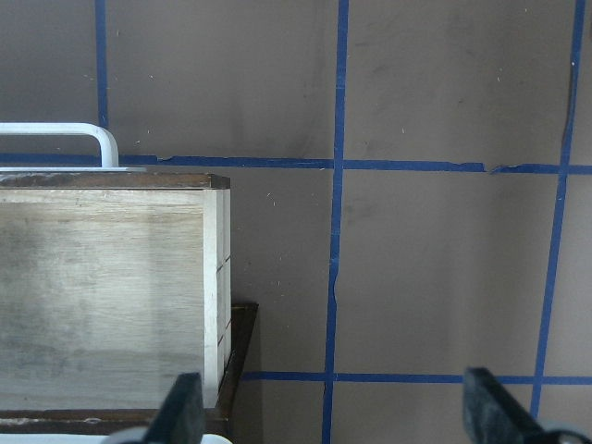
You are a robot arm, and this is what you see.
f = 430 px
Could you work out the distance between the surface at x=367, y=54 and the surface at x=474, y=256? (Unit: centimetres) Leave out the unit.
24.3
Let me know the depth of the surface at x=388, y=141. (Unit: centimetres) Leave out the unit.
44.8
need distance the surface at x=150, y=300 to the surface at x=342, y=309
(Unit: centimetres) Leave out the unit.
21.7
